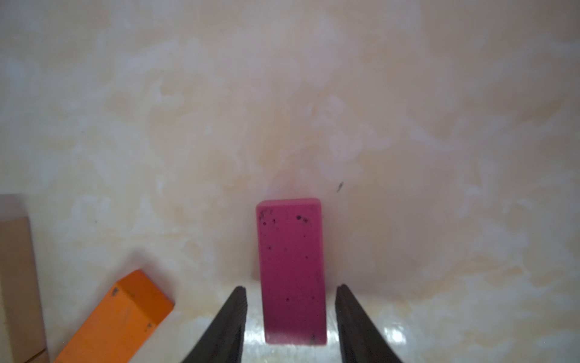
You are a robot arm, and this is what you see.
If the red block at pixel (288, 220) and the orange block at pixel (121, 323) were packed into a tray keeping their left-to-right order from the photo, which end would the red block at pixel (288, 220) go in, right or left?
right
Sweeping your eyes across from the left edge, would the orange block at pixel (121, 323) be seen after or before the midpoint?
before
